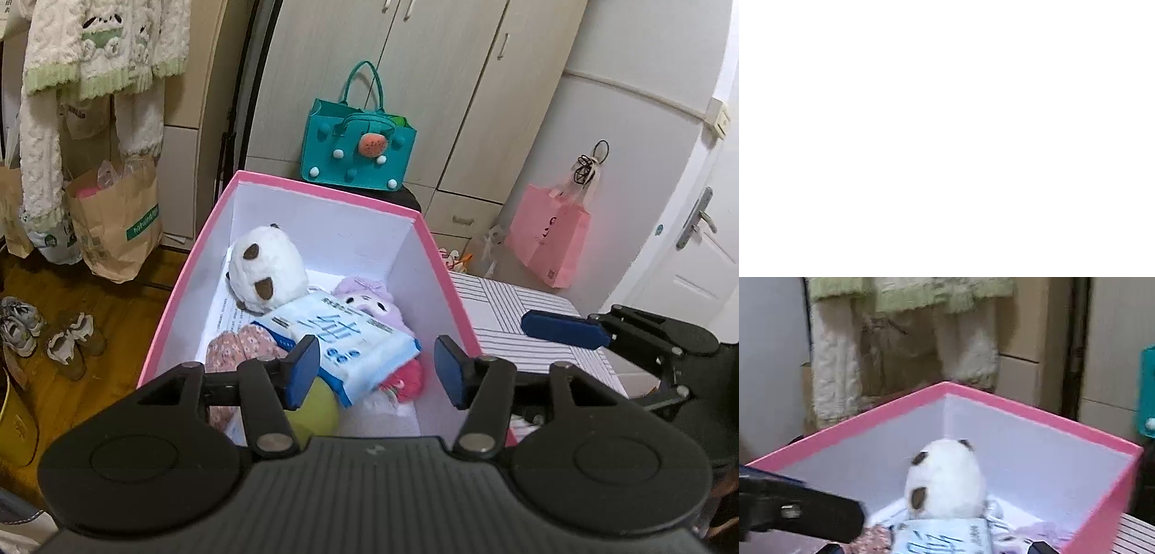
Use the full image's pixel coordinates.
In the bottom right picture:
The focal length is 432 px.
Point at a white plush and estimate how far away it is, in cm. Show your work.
Location: (944, 480)
Edge pixels: (906, 479), (985, 479)
Apparent size = 985 - 906 = 79 px
True size ≈ 6.9 cm
Distance = focal length * true size / apparent size = 432 * 6.9 / 79 = 37.7 cm
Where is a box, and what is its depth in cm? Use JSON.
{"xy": [1056, 424], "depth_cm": 35.9}
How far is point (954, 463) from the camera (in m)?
0.369
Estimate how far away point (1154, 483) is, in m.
0.835
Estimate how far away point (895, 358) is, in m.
1.493
